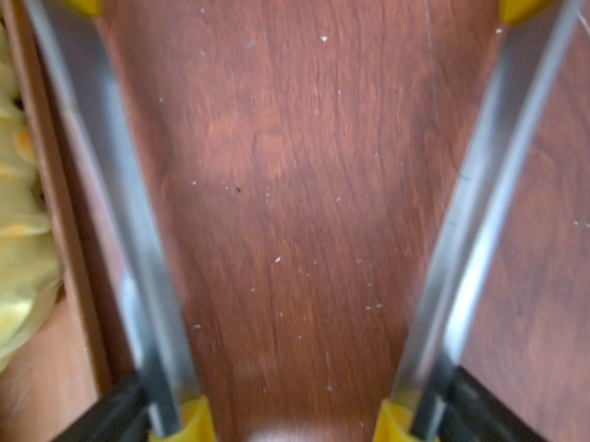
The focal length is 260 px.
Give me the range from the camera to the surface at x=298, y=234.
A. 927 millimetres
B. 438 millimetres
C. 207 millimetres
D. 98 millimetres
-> D
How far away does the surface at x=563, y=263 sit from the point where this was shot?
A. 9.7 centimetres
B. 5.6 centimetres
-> A
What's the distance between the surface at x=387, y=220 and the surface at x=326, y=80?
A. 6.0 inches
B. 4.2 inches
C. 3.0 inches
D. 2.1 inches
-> D
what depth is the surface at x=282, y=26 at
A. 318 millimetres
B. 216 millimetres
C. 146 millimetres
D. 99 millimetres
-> D
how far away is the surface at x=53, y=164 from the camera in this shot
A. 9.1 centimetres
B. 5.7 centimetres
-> A
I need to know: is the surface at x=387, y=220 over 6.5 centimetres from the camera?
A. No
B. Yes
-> B
